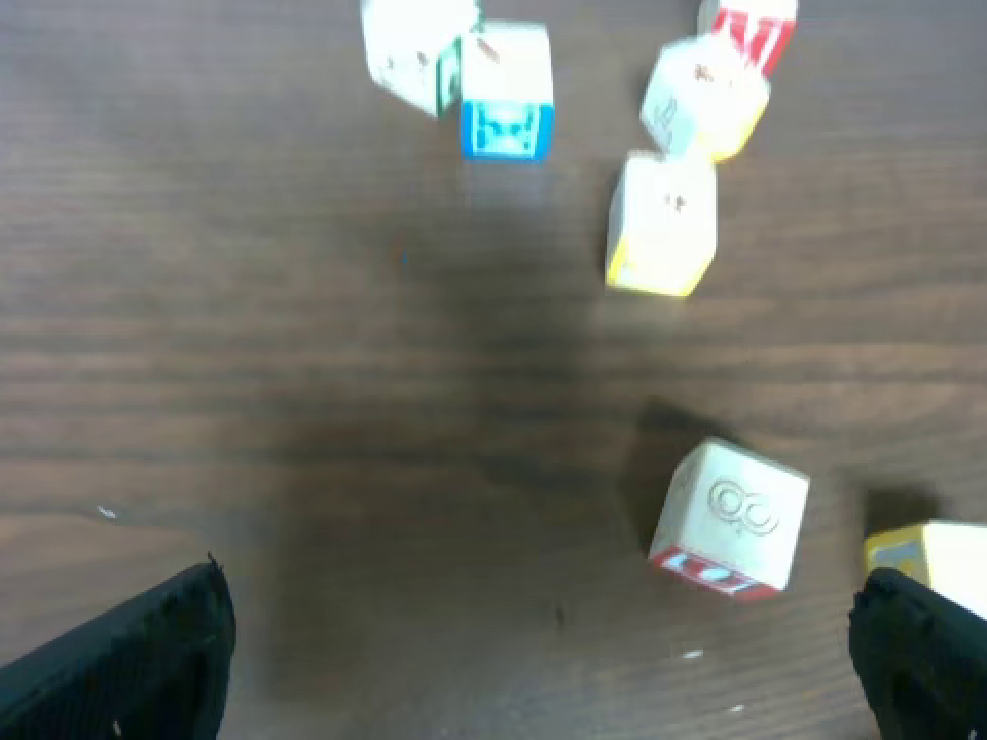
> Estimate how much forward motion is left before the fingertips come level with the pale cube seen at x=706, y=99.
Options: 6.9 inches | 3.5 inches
6.9 inches
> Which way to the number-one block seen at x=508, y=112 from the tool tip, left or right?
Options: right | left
left
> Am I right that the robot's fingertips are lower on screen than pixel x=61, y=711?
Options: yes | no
no
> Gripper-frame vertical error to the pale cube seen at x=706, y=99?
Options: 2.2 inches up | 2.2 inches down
2.2 inches up
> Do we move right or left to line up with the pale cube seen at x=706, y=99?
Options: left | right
right
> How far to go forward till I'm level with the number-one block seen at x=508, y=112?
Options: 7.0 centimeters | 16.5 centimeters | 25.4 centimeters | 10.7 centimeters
16.5 centimeters
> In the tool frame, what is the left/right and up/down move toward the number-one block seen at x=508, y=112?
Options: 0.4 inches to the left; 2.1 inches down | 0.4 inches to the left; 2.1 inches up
0.4 inches to the left; 2.1 inches up
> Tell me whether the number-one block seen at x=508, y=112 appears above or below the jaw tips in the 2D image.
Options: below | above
above
